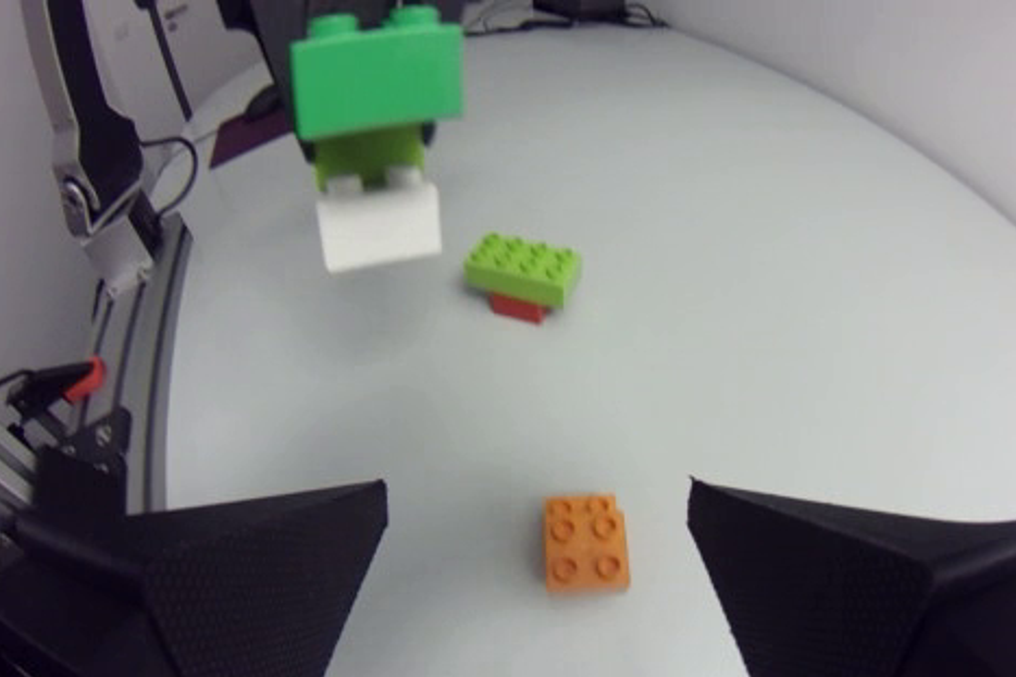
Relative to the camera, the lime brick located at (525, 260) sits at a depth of 28.1 centimetres.
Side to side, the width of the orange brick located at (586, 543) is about 3.1 centimetres.
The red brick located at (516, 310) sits 30.4 centimetres from the camera.
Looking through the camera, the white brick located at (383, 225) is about 11.6 centimetres away.
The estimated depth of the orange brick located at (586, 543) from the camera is 18.0 centimetres.
